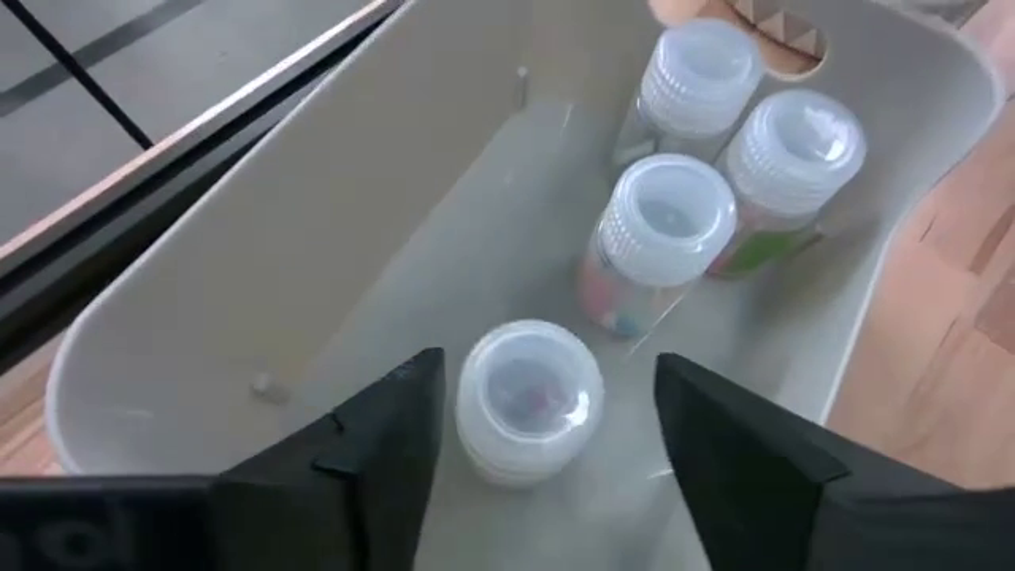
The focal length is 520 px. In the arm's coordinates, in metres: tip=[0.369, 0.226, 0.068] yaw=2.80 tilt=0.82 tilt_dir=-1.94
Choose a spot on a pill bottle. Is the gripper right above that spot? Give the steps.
Pill bottle: at (528, 395)
Where the gripper would land: (553, 394)
Gap right in the image ≈ -0.005 m
Gap up in the image ≈ 0.000 m
Image right, in the arm's axes = (cos(yaw), sin(yaw)) = (cos(2.80), sin(2.80)) = (-0.942, 0.335)
Image up, in the arm's axes = (-sin(yaw), cos(yaw)) = (-0.335, -0.942)
Move = gap right × image right + gap up × image up = -0.005 × (-0.942, 0.335) + 0.000 × (-0.335, -0.942) = (0.005, -0.002) m
Goal = tip + move = (0.369, 0.226) + (0.005, -0.002) = (0.374, 0.224) m
Length of the move = √(0.005² + (-0.002)²) = 0.005 m
Lined up (within 0.02 m)? 0.005 < 0.02, so yes
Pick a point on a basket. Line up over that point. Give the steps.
Basket: at (238, 286)
Where the gripper would land: (553, 394)
Gap right in the image ≈ -0.078 m
Gap up in the image ≈ 0.026 m
Image right, in the arm's axes = (cos(yaw), sin(yaw)) = (cos(2.80), sin(2.80)) = (-0.942, 0.335)
Image up, in the arm's axes = (-sin(yaw), cos(yaw)) = (-0.335, -0.942)
Move = gap right × image right + gap up × image up = -0.078 × (-0.942, 0.335) + 0.026 × (-0.335, -0.942) = (0.065, -0.051) m
Goal = tip + move = (0.369, 0.226) + (0.065, -0.051) = (0.434, 0.175) m
Length of the move = √(0.065² + (-0.051)²) = 0.083 m
Already lined up (within 0.02 m)? 0.083 ≥ 0.02, so no
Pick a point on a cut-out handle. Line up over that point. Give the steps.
Cut-out handle: at (787, 38)
Where the gripper would land: (553, 394)
Gap right in the image ≈ 0.121 m
Gap up in the image ≈ 0.180 m
Image right, in the arm's axes = (cos(yaw), sin(yaw)) = (cos(2.80), sin(2.80)) = (-0.942, 0.335)
Image up, in the arm's axes = (-sin(yaw), cos(yaw)) = (-0.335, -0.942)
Move = gap right × image right + gap up × image up = 0.121 × (-0.942, 0.335) + 0.180 × (-0.335, -0.942) = (-0.174, -0.129) m
Goal = tip + move = (0.369, 0.226) + (-0.174, -0.129) = (0.195, 0.097) m
Length of the move = √((-0.174)² + (-0.129)²) = 0.217 m
Already lined up (within 0.02 m)? 0.217 ≥ 0.02, so no
